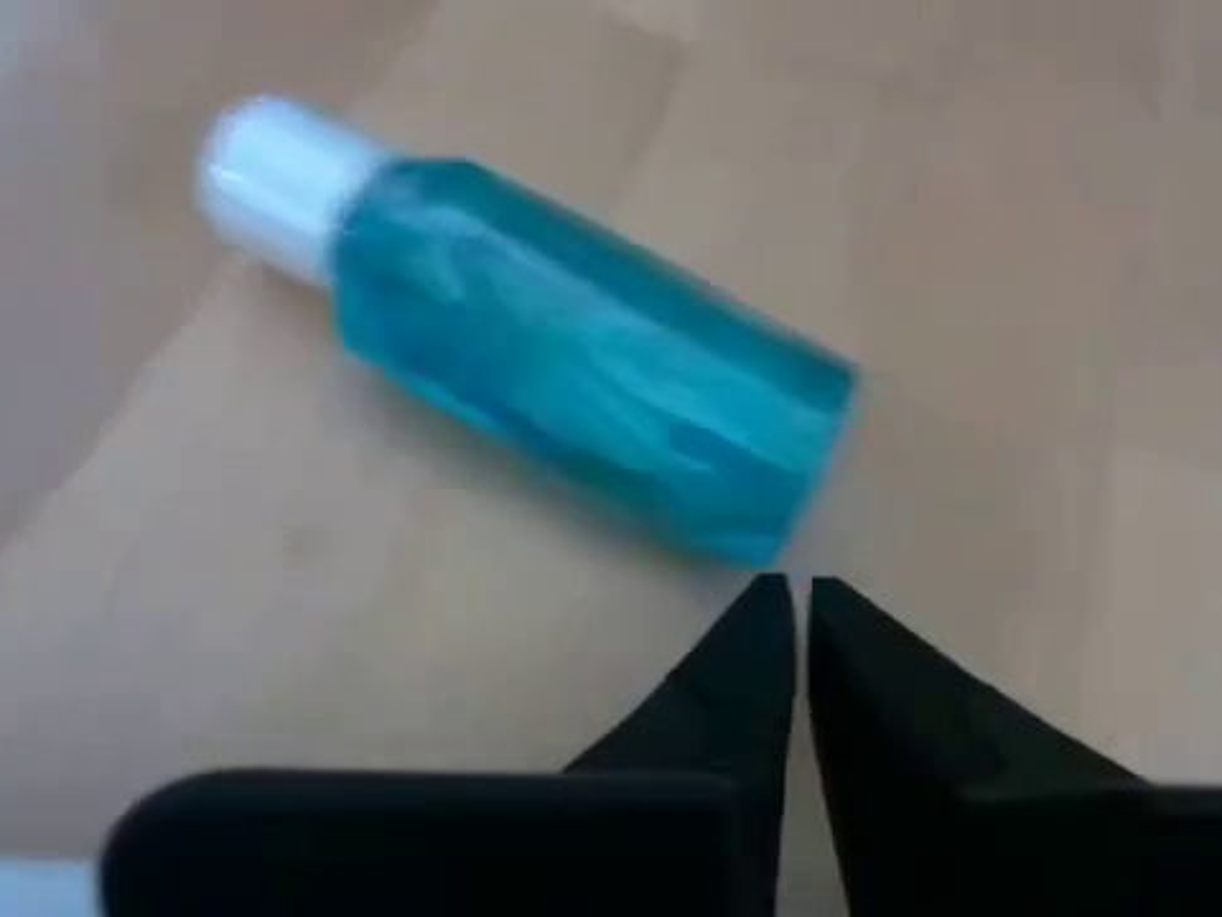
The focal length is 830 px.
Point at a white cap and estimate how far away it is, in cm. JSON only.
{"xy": [288, 164], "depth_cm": 10.7}
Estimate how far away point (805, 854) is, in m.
0.10
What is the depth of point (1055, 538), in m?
0.13
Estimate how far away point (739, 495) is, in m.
0.10
